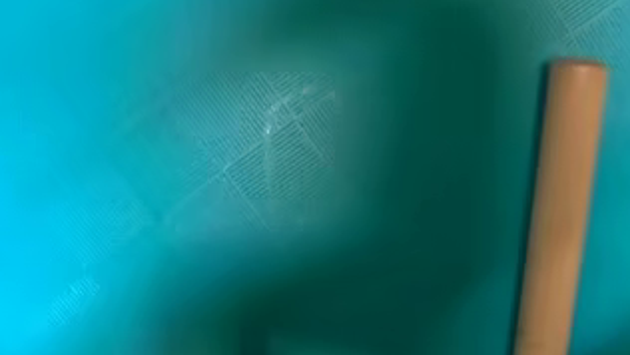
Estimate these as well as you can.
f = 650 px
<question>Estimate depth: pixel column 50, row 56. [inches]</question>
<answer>It's roughly 4 in from the lens.</answer>
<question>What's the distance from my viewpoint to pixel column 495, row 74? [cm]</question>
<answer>It's roughly 9 cm from the lens.</answer>
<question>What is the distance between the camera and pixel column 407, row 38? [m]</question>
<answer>0.09 m, roughly.</answer>
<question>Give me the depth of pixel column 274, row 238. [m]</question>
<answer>Approximately 0.10 m.</answer>
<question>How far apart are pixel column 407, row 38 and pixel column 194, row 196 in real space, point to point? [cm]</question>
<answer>Approximately 4 cm.</answer>
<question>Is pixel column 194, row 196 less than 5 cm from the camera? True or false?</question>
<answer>False</answer>
